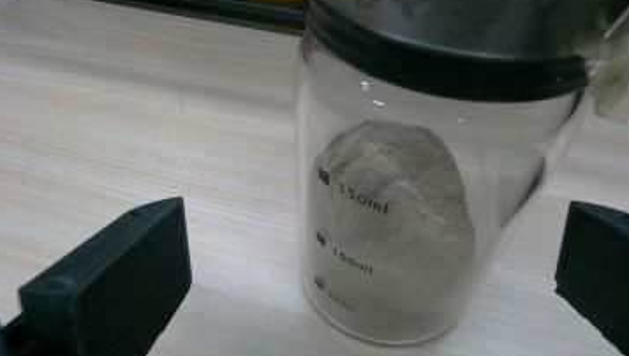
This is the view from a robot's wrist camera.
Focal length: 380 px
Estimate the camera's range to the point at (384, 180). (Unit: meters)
Approx. 0.071m.
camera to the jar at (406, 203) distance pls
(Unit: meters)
Approx. 0.073m.
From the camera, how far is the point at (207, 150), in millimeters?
Approx. 179mm.
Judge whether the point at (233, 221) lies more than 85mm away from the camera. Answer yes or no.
Yes.
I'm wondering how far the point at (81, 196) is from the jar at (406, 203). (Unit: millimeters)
Approx. 140mm.
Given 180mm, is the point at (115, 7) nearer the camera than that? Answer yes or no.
No.
